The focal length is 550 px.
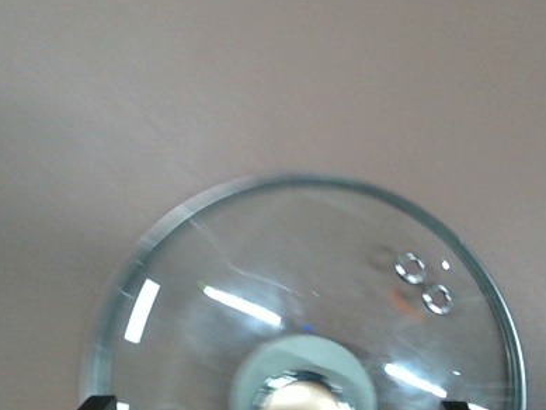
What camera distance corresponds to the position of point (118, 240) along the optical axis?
1.038ft

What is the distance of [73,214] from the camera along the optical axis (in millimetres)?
320

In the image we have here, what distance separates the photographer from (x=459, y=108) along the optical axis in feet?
1.002

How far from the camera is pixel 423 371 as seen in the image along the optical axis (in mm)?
297

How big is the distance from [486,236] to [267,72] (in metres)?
0.156

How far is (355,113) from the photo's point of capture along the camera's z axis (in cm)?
31.0

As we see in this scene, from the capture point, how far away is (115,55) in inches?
12.76

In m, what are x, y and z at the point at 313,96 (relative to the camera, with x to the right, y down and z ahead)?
(0.024, -0.062, 0.313)

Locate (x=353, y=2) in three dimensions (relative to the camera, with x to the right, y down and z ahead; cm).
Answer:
(4.7, -11.7, 31.5)

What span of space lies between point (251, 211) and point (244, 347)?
7.7 cm

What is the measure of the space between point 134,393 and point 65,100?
0.173 meters

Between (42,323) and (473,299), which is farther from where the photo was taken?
(42,323)

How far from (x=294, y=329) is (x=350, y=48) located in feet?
0.536

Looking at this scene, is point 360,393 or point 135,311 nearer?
point 360,393

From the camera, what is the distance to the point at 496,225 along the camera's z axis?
11.77 inches

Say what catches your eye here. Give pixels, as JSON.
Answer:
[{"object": "glass lid", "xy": [310, 346]}]

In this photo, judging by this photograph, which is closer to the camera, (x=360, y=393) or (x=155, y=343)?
(x=360, y=393)

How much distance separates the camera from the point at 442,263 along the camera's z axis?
0.300 metres
